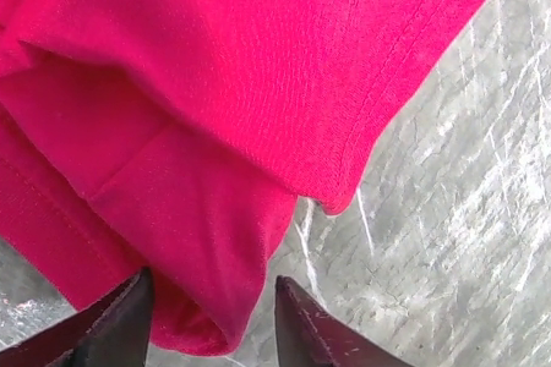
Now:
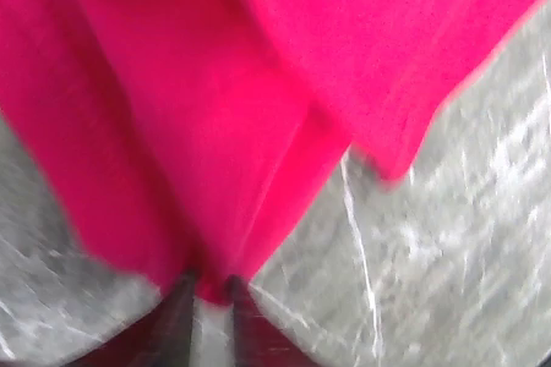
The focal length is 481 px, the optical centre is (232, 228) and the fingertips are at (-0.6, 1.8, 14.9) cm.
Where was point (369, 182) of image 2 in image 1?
[330, 256]
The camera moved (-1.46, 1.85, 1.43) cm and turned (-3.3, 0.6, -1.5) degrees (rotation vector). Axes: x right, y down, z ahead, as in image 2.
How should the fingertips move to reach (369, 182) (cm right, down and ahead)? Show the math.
Same point in image 1: (330, 256)
Lens distortion: small
With the camera's turn undone = (330, 256) rotated by (3.3, -0.6, 1.5) degrees = (324, 231)
Disparity in y = 231 − 182 = 49 px
Pixels from centre = 231 − 228 = 3 px
Depth = (focal length × move down − pixels from centre × move ahead) ÷ disparity = (481 × 1.85 − 3 × 1.43) ÷ 49 = (889.85 − 4.29) ÷ 49 = 885.56 ÷ 49 = 18.1 cm
Right of the camera = (x − centre x) × depth ÷ focal length = (369 − 232) × 18.1 ÷ 481 = 5.2 cm
Down from the camera = (y − centre y) × depth ÷ focal length = (182 − 228) × 18.1 ÷ 481 = -1.7 cm
Offset = (right, down, depth) − fingertips = (5.2, -1.7, 18.1) − (-0.6, 1.8, 14.9) = (5.8, -3.5, 3.2) cm
Between the fingers? no
